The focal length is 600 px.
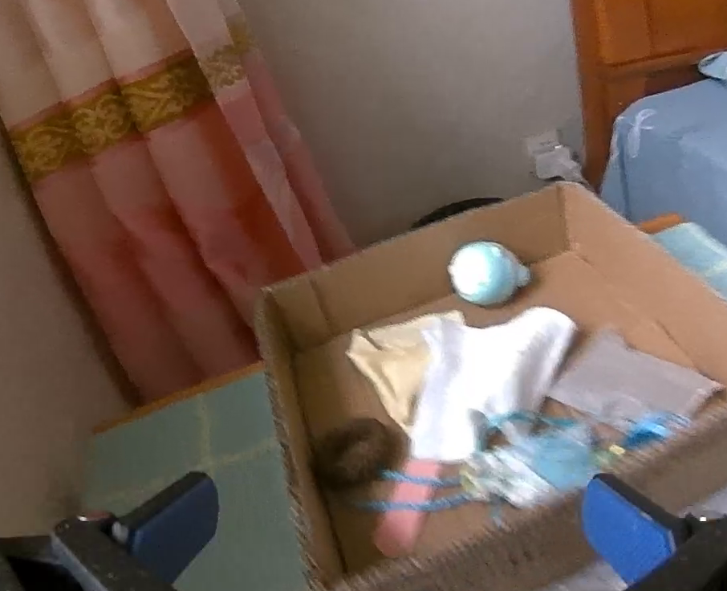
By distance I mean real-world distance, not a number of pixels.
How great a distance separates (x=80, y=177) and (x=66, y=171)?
0.060ft

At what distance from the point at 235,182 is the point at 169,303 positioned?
0.535 ft

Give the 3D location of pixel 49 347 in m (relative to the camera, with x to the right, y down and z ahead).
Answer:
(-0.312, 0.046, 0.534)

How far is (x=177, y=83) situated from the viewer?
0.610 m

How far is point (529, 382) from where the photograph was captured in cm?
33.7

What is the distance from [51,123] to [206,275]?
0.860 feet

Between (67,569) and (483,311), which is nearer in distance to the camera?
(67,569)

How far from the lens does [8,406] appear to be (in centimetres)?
40.4

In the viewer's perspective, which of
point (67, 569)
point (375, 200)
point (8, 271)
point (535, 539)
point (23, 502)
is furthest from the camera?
point (375, 200)

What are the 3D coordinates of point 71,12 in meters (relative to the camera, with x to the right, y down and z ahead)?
(-0.314, -0.305, 0.532)

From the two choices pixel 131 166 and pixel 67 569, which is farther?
pixel 131 166

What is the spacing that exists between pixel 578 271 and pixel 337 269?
18.8cm

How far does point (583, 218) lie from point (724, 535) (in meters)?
0.385

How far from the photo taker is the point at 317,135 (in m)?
1.096

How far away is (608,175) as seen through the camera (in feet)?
3.554

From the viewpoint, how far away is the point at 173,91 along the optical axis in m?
0.609

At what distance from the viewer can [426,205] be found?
124.6cm

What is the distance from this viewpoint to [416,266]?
44.9 cm

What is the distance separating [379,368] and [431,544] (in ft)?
0.434

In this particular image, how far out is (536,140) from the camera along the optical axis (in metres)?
1.240

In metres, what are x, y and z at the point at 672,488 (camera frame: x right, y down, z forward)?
(0.151, 0.093, 0.254)

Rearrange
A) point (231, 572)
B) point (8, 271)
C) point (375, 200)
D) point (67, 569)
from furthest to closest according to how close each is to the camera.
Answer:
point (375, 200) > point (8, 271) > point (231, 572) > point (67, 569)

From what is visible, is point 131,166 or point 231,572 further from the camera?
point 131,166
